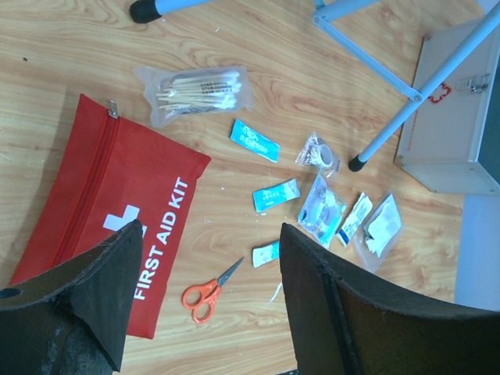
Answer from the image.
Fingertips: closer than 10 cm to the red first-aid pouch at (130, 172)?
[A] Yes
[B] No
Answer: B
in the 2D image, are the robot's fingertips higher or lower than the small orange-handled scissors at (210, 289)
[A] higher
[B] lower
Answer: A
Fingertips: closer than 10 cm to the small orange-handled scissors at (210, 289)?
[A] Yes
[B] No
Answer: B
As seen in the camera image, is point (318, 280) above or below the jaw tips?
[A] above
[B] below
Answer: B
